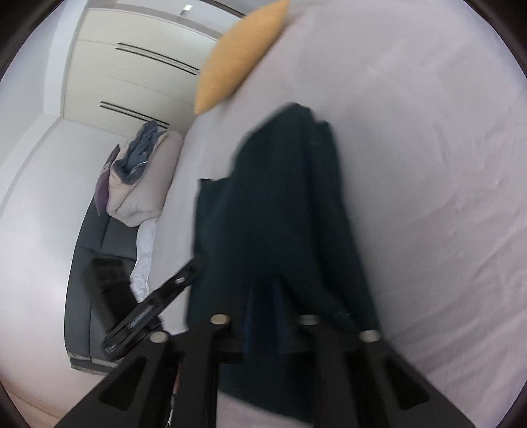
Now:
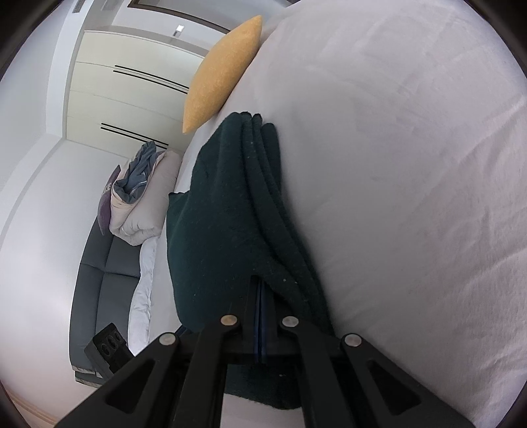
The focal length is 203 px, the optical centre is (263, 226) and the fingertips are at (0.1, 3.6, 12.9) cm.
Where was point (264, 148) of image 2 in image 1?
[328, 151]
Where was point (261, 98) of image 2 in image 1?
[297, 88]
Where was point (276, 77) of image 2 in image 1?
[317, 68]
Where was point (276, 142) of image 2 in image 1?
[333, 143]
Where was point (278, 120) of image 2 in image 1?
[330, 118]
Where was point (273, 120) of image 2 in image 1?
[325, 117]
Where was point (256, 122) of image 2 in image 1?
[311, 118]
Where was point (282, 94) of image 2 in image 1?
[331, 90]
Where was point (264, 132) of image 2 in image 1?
[325, 133]
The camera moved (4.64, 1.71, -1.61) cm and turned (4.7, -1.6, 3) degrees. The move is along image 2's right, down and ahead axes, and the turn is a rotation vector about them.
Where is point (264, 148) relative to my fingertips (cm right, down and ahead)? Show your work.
Same point in image 1: (328, 151)
Lens distortion: small
With the camera's turn undone = (328, 151) rotated by (-4.7, 1.6, -3) degrees = (329, 165)
Disparity in x = 329 - 264 = 65 px
Pixels from centre = 329 - 263 = 66 px
Depth = (focal length * move right - pixels from centre * move ahead) / disparity = (203 * 4.64 - 66 * (-1.61)) / 65 = (941.92 - (-106.26)) / 65 = 1048.18 / 65 = 16.1 cm
Right of the camera ≈ 0.0 cm
Down from the camera ≈ -6.5 cm
Offset = (right, down, depth) - fingertips = (0.0, -6.5, 16.1) - (0.1, 3.6, 12.9) = (-0.1, -10.1, 3.2) cm
If I closed now, would that point be between the fingertips? no
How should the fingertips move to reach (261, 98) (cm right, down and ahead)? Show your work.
Same point in image 1: (297, 88)
Lens distortion: too large to triangulate
Estimated depth ≈ 24.0 cm
Right of the camera ≈ -0.4 cm
Down from the camera ≈ -17.6 cm
Offset = (right, down, depth) - fingertips = (-0.4, -17.6, 24.0) - (0.1, 3.6, 12.9) = (-0.5, -21.2, 11.1) cm
If I closed now, would that point be between the fingertips? no
